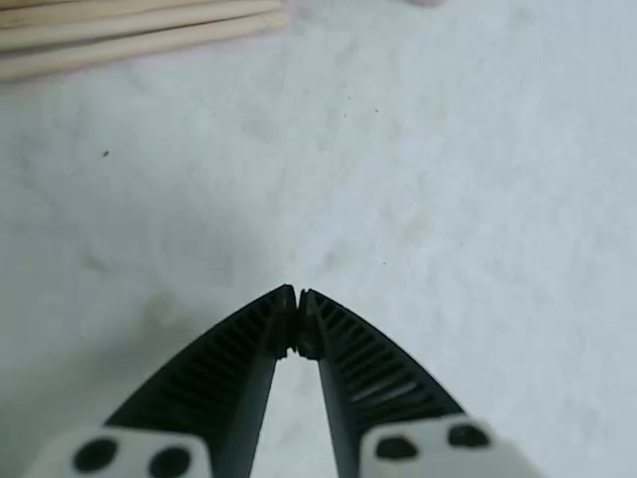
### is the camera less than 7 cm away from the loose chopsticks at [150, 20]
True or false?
False

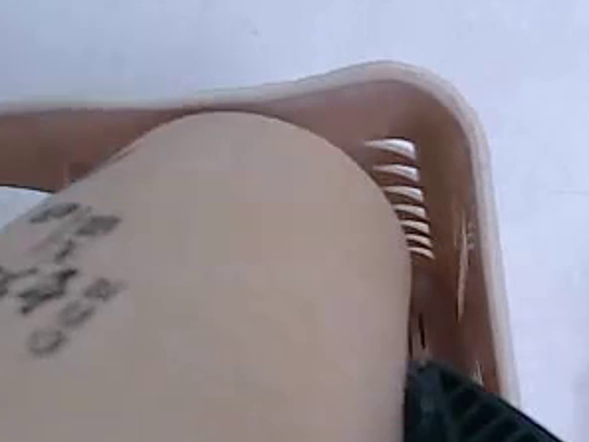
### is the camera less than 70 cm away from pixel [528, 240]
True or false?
True

